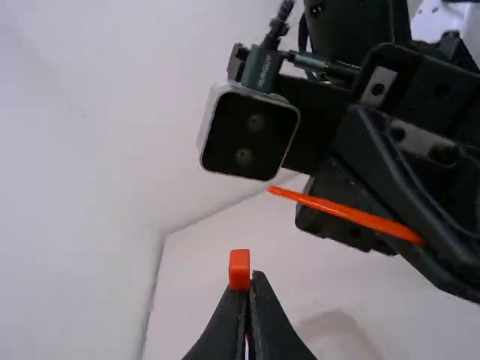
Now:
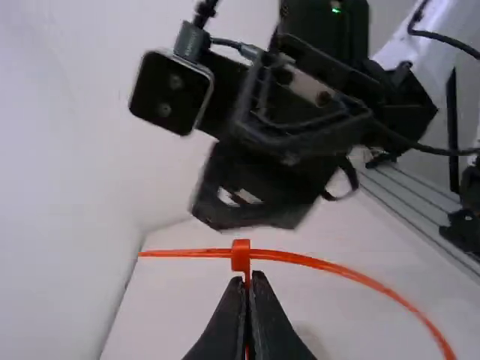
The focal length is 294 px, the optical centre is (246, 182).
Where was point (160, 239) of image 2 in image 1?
[179, 240]
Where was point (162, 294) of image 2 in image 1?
[191, 293]
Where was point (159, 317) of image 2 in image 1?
[192, 316]
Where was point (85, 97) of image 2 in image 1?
[89, 109]
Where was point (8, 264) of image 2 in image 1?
[45, 282]
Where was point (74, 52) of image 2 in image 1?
[73, 66]
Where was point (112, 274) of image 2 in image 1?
[139, 279]
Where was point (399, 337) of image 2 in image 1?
[431, 310]
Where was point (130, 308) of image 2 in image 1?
[161, 310]
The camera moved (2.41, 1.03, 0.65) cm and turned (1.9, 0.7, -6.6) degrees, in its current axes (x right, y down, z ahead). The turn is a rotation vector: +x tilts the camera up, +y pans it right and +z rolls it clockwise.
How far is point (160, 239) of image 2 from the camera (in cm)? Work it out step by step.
In image 1: (179, 240)
Lens distortion: small
Without the rotation = (179, 240) rotated by (-1.9, -0.7, 6.6) degrees = (168, 242)
Disparity in x = 168 - 160 = 8 px, too small to triangulate
Depth ~ 90.2 cm
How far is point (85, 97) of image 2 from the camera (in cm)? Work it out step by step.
In image 1: (89, 109)
Lens distortion: small
Without the rotation = (89, 109) rotated by (-1.9, -0.7, 6.6) degrees = (95, 101)
Disparity in x = 95 - 85 = 10 px
Pixels from centre = 95 - 246 = -151 px
Depth = (focal length * move right - pixels from centre * move ahead) / disparity = (294 * 2.41 - (-151) * 0.65) / 10 = (708.54 - (-98.15)) / 10 = 806.69 / 10 = 80.7 cm
